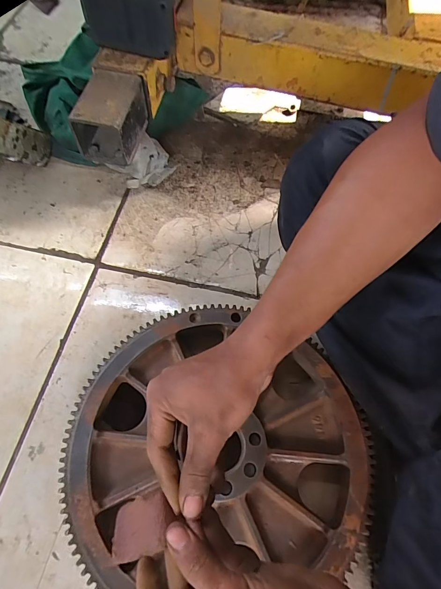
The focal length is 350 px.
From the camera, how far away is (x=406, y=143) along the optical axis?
0.27 meters

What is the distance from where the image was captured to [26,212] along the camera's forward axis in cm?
53.3

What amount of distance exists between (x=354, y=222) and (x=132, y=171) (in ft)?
1.14

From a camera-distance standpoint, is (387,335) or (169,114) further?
(169,114)

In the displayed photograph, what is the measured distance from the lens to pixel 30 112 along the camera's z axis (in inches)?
24.40

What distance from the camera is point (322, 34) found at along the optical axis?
1.535 ft

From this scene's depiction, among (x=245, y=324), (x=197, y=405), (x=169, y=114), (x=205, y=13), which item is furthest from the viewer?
(x=169, y=114)

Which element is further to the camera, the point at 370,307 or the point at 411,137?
the point at 370,307

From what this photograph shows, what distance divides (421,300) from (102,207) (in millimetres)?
458

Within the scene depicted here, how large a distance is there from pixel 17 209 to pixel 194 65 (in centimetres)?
34.8

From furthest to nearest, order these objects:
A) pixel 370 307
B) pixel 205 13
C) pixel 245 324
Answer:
1. pixel 205 13
2. pixel 370 307
3. pixel 245 324

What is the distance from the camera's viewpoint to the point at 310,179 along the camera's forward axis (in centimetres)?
36.2

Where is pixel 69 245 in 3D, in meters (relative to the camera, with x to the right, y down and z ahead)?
(-0.224, -0.073, 0.516)

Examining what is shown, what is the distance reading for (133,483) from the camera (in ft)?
1.14

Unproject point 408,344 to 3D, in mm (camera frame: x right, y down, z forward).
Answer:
(177, 47, 327)

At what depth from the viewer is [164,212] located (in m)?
0.55

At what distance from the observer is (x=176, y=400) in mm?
265

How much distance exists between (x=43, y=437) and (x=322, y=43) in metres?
0.61

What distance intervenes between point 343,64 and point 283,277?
1.195 ft

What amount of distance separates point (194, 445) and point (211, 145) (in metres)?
0.52

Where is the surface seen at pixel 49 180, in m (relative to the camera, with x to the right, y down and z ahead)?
(-0.277, -0.185, 0.562)

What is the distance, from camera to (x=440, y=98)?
0.25 meters

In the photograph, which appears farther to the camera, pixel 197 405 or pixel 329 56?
pixel 329 56
